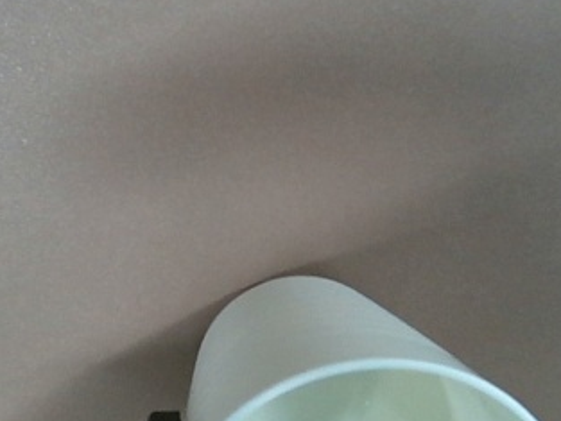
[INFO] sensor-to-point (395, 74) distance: 0.193 m
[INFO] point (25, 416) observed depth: 0.193 m
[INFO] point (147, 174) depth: 0.187 m
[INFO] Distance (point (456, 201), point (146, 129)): 0.089 m
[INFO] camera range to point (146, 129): 0.185 m
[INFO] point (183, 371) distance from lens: 0.198 m
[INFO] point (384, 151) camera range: 0.196 m
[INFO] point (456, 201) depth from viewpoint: 0.201 m
